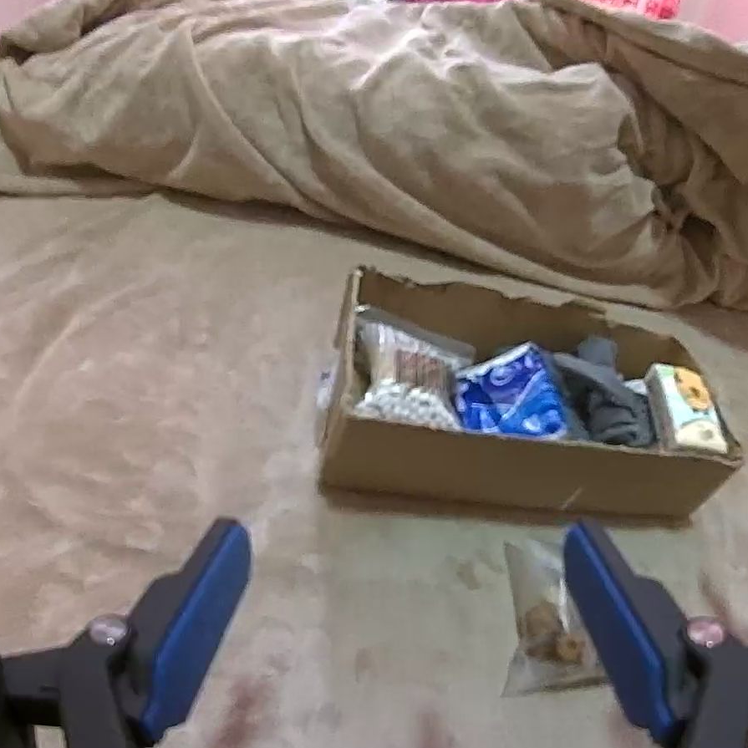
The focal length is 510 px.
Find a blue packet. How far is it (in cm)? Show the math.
Pixel: (506, 395)
Opposite edges: (459, 418), (558, 386)
Size in the image = √((558 - 459)² + (418 - 386)²) = 104 px
Real size ≈ 6.1 cm
Distance from the camera = focal length · real size / size in the image = 510 · 6.1 / 104 = 29.9 cm
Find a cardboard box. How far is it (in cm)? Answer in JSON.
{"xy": [366, 455], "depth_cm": 24.8}
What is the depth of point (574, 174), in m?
0.422
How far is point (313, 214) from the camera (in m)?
0.466
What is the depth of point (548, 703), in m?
0.223
